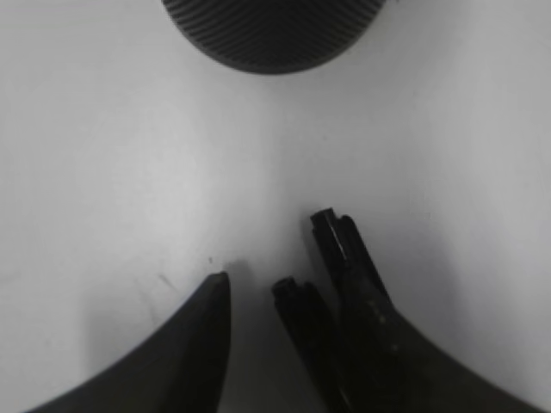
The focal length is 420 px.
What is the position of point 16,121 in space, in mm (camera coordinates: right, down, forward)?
(-80, -21, 131)

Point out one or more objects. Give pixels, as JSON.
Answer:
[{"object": "pen holder", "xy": [271, 29]}]

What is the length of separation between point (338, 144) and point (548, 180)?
67 mm

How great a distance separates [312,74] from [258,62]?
0.02m

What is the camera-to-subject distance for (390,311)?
0.09 metres

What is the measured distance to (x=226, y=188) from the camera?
132 millimetres

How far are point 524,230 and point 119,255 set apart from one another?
0.13 meters

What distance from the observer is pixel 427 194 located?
0.13 metres

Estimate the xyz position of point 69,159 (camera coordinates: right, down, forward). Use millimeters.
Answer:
(-63, -10, 131)

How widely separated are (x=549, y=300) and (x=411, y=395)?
9.3 centimetres

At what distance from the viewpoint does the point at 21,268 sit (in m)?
0.13

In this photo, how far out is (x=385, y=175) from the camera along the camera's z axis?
0.13 metres

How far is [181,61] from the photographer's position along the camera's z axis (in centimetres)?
13.4

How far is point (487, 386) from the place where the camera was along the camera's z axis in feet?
0.22

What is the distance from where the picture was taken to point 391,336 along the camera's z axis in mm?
84
